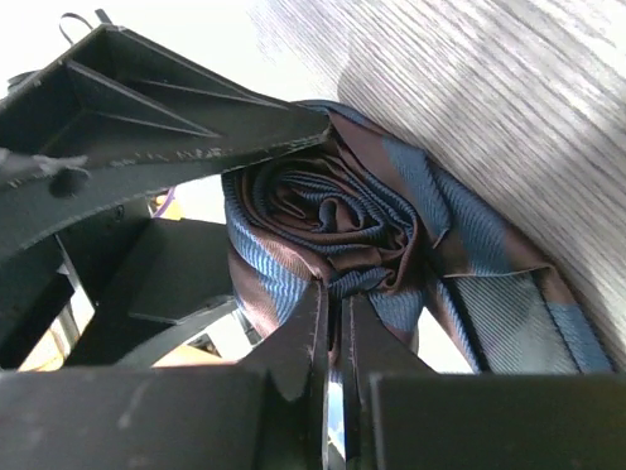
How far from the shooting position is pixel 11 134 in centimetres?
13.4

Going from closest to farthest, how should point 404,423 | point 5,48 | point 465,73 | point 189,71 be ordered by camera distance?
point 404,423
point 465,73
point 189,71
point 5,48

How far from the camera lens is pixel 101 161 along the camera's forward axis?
0.131m

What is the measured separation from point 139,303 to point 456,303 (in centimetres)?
11.9

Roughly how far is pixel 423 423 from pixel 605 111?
69 mm

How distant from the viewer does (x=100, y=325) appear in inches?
7.32

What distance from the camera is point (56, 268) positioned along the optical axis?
0.170 m

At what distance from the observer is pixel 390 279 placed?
0.139 meters

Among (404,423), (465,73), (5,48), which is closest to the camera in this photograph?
(404,423)

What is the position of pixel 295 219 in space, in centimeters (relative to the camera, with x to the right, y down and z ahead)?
(-0.5, -0.5, 15.0)

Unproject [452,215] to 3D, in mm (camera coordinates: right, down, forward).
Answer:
(37, -5, 127)

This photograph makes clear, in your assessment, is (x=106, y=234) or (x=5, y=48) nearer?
(x=106, y=234)

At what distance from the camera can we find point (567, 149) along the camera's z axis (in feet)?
0.297

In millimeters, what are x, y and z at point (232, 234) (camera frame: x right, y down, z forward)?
(-24, 0, 155)

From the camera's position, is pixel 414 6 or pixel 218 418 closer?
pixel 218 418

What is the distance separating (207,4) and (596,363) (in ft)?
0.720

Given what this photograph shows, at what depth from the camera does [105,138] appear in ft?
0.476

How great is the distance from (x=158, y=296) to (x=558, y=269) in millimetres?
143

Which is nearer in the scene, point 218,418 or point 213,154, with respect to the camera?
point 218,418

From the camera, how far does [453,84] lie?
11.0 cm

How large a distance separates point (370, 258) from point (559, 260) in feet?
0.164

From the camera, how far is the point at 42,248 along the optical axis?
0.161 meters

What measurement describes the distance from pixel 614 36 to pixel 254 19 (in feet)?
0.496
